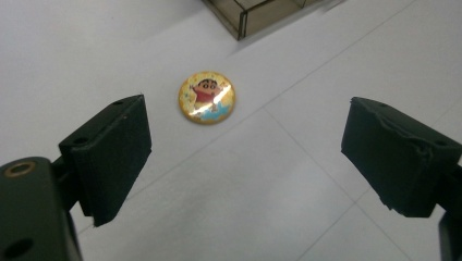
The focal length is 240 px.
Teleop here, how wide is the round badge so I can set the jaws? [centimetres] Digits only.
4.2

